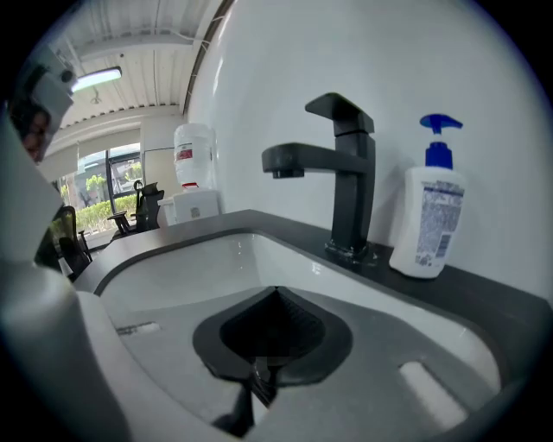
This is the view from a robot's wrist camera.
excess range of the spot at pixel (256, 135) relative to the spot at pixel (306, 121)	14.8 centimetres
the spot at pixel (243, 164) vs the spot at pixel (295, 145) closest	the spot at pixel (295, 145)
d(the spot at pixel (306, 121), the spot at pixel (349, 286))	32.0 centimetres
